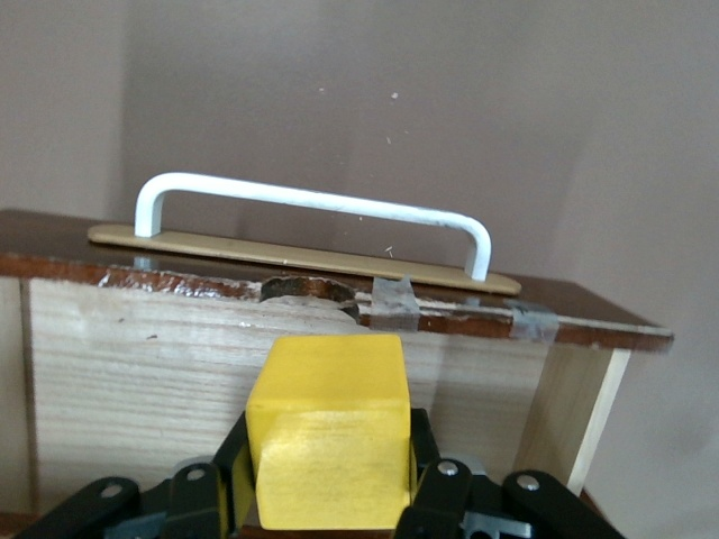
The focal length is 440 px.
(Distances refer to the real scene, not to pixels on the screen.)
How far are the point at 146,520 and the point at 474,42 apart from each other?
340mm

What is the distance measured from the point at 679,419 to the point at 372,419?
475mm

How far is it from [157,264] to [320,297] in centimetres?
6.6

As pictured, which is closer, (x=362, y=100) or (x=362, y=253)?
(x=362, y=100)

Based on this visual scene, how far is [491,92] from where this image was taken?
33.0 centimetres

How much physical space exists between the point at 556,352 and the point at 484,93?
19.9 centimetres

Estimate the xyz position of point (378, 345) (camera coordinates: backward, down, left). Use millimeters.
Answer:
(-164, 28, -6)

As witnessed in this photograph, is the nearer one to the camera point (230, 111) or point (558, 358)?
point (558, 358)

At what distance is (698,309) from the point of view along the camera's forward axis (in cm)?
41.3

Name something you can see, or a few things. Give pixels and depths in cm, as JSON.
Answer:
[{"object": "pale bare-wood drawer", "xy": [134, 372], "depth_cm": 24.5}]

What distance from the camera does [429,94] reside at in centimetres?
32.6

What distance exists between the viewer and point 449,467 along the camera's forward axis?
0.373ft

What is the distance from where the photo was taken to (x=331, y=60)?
1.024 feet

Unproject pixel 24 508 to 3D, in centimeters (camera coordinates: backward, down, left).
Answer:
(-25.7, 14.1, 20.1)

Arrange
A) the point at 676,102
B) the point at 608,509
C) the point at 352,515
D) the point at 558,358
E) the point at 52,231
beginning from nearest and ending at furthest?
the point at 352,515, the point at 52,231, the point at 558,358, the point at 676,102, the point at 608,509

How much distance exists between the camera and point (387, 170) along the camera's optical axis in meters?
0.342

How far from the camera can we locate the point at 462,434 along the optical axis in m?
0.276

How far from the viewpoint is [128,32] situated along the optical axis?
0.966 ft
